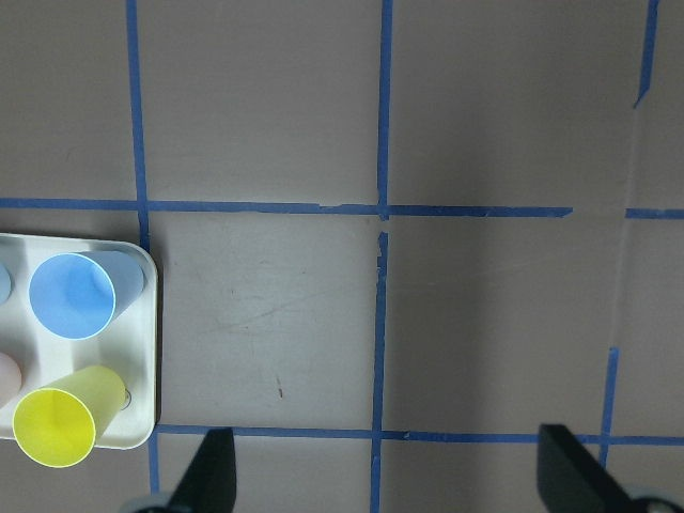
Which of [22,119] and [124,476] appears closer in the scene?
[22,119]

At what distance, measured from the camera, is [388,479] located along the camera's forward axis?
1.807 ft

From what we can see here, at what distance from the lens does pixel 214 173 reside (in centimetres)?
48.5

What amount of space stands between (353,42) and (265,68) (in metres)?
0.084

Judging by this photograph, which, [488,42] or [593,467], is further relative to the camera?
[488,42]

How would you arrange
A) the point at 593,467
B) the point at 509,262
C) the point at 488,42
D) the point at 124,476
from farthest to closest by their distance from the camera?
the point at 124,476 → the point at 509,262 → the point at 488,42 → the point at 593,467

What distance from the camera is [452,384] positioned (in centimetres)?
52.7

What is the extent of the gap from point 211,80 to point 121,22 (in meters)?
0.094

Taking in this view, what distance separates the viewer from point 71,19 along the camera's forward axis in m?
0.456

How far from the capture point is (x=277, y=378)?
52.9cm

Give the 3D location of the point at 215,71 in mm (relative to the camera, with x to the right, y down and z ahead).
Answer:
(-126, -174, 464)

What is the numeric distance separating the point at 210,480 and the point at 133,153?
43.3 centimetres

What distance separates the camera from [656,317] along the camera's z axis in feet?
1.666

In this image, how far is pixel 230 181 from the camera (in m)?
0.486

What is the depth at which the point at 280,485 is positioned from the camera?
0.555 metres

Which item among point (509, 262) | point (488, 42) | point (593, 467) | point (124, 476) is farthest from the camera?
point (124, 476)

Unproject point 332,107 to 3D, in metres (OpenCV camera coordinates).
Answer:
(-0.017, -0.141, 0.469)

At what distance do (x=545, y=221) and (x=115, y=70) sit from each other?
0.433 m

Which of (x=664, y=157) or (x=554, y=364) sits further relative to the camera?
(x=554, y=364)

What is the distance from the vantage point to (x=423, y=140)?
475mm

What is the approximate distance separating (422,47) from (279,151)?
0.163m

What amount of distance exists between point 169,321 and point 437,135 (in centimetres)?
32.9

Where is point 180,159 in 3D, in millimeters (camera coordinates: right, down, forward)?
(-165, -95, 483)
